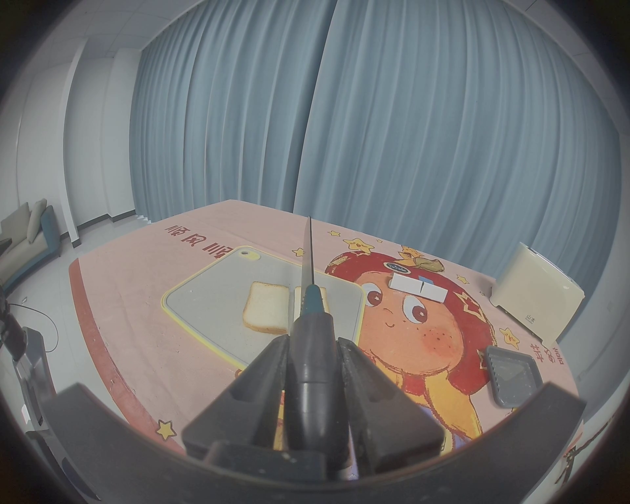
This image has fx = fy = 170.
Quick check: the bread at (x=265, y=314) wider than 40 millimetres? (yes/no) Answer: Yes
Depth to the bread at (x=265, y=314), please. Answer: ~191 millimetres
